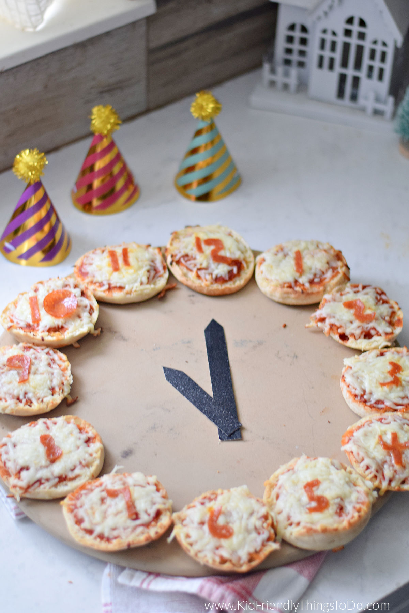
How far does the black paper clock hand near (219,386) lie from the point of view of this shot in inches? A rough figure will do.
36 in
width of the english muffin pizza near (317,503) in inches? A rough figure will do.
3 in
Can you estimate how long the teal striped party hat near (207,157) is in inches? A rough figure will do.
5 in
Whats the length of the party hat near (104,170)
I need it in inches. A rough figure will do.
5 in
